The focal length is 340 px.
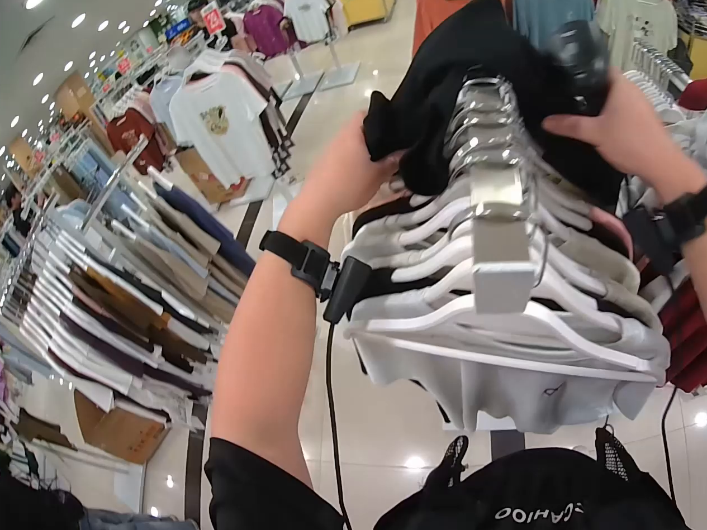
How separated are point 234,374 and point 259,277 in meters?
0.091

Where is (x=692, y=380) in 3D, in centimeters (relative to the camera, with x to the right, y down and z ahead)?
(85.7, 31.6, 52.3)

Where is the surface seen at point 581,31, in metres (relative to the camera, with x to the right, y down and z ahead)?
(0.198, -0.227, 0.213)

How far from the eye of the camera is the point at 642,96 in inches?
7.51

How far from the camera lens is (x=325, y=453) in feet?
4.547

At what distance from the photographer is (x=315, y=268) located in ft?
1.052

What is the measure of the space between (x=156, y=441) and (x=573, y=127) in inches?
86.62

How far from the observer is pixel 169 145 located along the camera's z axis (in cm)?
217.8

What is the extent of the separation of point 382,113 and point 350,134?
0.042 m

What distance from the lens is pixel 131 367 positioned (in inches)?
30.33

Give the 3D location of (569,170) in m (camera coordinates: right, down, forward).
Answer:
(0.235, -0.108, 0.316)

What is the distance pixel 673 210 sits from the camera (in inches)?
7.18

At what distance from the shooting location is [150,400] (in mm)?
847

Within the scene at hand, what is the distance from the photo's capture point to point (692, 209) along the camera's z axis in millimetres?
164

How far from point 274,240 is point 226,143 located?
141.0 centimetres

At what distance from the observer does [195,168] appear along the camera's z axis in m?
2.475
